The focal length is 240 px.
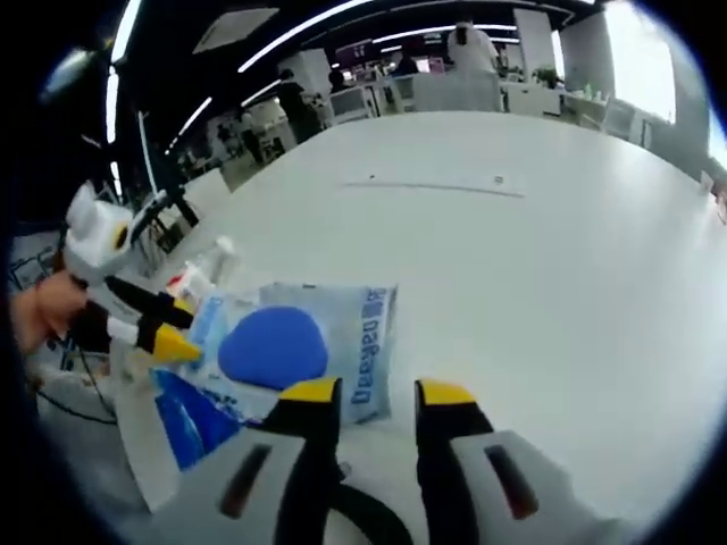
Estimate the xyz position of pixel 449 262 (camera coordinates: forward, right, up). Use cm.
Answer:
(20.4, 6.7, 1.2)

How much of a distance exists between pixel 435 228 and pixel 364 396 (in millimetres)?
181

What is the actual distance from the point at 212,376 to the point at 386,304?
0.571 feet

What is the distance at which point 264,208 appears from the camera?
0.42m

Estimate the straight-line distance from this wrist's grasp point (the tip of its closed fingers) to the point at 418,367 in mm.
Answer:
29

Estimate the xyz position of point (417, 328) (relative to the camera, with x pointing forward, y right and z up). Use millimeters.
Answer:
(170, 32, -39)

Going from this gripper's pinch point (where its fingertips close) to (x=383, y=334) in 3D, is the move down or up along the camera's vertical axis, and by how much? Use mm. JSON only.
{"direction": "up", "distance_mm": 19}

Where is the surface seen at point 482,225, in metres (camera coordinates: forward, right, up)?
(0.226, 0.113, 0.053)

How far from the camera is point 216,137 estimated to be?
3.88 metres

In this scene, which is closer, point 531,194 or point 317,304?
point 317,304

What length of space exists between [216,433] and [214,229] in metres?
0.46

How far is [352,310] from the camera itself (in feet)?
0.59

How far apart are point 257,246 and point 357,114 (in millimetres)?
2685

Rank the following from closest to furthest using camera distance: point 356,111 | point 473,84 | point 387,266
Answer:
point 387,266
point 473,84
point 356,111

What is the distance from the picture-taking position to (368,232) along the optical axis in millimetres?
265

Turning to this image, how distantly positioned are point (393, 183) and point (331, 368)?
276 millimetres

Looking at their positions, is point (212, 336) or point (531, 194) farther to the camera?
point (531, 194)

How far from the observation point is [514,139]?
0.38 m

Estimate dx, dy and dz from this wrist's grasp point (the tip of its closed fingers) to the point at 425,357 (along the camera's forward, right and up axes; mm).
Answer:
(26, 24, 0)

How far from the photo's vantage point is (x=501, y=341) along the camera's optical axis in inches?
5.66

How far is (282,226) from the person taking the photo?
336 mm

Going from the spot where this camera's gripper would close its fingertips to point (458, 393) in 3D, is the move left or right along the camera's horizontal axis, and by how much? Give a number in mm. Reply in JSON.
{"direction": "right", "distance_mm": 26}

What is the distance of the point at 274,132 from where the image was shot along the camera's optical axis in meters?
3.61

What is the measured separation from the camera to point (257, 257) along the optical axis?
298mm

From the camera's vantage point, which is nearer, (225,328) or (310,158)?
(225,328)

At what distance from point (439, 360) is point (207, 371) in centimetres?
20.6

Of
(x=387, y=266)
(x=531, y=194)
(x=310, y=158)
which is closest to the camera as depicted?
(x=387, y=266)
